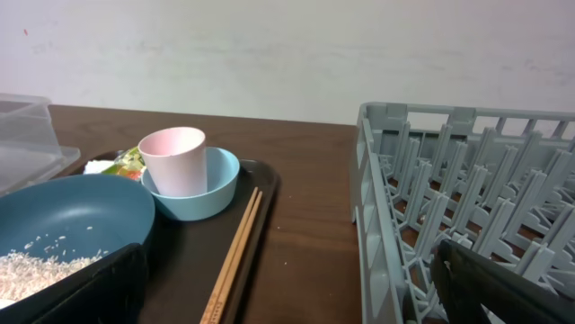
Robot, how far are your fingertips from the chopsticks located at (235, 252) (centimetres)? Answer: 23.1
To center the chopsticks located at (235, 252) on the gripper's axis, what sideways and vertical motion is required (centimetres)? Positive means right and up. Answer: (-5.3, -14.7)
